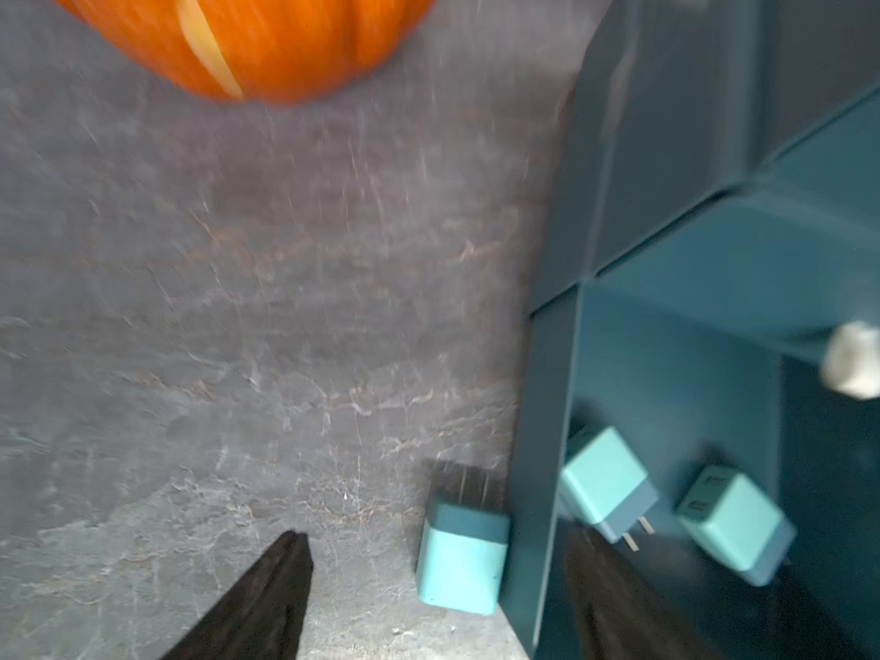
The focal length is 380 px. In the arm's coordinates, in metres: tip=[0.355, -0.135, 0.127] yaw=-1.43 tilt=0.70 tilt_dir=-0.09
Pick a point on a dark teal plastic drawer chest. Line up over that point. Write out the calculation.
Dark teal plastic drawer chest: at (720, 237)
Spot straight below the gripper: (396, 474)
Gap right in the image ≈ 0.087 m
Gap up in the image ≈ 0.081 m
Image right, in the arm's axes = (cos(yaw), sin(yaw)) = (cos(-1.43), sin(-1.43)) = (0.140, -0.990)
Image up, in the arm's axes = (-sin(yaw), cos(yaw)) = (0.990, 0.140)
Move = gap right * image right + gap up * image up = 0.087 * (0.140, -0.990) + 0.081 * (0.990, 0.140) = (0.092, -0.075) m
Target = tip + move = (0.355, -0.135) + (0.092, -0.075) = (0.447, -0.210) m
Length of the move = sqrt(0.092^2 + (-0.075)^2) = 0.119 m
Lined up before moving (within 0.02 m)? 0.119 >= 0.02, so no
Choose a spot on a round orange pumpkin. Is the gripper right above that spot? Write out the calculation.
Round orange pumpkin: at (247, 42)
Spot straight below the gripper: (396, 474)
Gap right in the image ≈ -0.075 m
Gap up in the image ≈ 0.178 m
Image right, in the arm's axes = (cos(yaw), sin(yaw)) = (cos(-1.43), sin(-1.43)) = (0.140, -0.990)
Image up, in the arm's axes = (-sin(yaw), cos(yaw)) = (0.990, 0.140)
Move = gap right * image right + gap up * image up = -0.075 * (0.140, -0.990) + 0.178 * (0.990, 0.140) = (0.166, 0.099) m
Target = tip + move = (0.355, -0.135) + (0.166, 0.099) = (0.521, -0.036) m
Length of the move = sqrt(0.166^2 + 0.099^2) = 0.193 m
Lined up (within 0.02 m)? 0.193 >= 0.02, so no
